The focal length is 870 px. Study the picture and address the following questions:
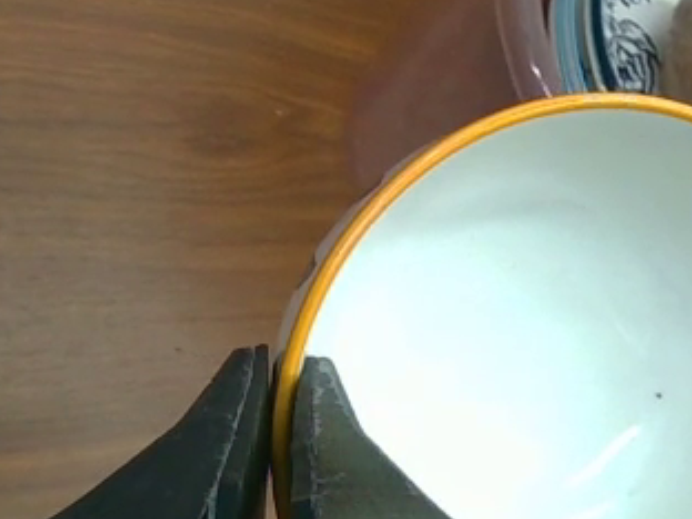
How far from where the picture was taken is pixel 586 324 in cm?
18.0

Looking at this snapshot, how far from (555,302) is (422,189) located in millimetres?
41

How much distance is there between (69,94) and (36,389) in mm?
124

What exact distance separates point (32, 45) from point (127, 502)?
31.6cm

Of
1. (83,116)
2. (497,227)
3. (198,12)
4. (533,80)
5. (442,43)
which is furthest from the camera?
(442,43)

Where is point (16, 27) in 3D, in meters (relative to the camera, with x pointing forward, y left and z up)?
(0.356, 0.138, 0.097)

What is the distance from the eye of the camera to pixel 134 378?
35.1cm

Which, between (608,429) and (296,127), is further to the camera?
(296,127)

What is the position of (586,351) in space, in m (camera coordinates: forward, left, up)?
(0.181, -0.050, -0.019)

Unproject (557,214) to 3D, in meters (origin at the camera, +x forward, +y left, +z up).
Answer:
(0.171, -0.042, 0.009)

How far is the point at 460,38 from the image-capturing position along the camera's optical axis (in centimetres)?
50.8

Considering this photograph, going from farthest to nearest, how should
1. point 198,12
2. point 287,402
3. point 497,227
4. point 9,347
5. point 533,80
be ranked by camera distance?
point 198,12 > point 9,347 > point 533,80 > point 497,227 > point 287,402

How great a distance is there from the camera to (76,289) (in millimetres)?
346

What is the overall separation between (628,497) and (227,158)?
26.7cm

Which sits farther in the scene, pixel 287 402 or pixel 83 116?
pixel 83 116

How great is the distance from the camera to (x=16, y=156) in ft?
1.128

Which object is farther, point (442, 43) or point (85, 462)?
point (442, 43)

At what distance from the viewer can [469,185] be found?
0.164 metres

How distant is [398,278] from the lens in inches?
6.60

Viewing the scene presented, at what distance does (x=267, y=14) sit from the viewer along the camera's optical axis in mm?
432

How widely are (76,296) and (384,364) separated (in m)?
0.212

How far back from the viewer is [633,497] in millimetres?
177

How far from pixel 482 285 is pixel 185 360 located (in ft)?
0.711
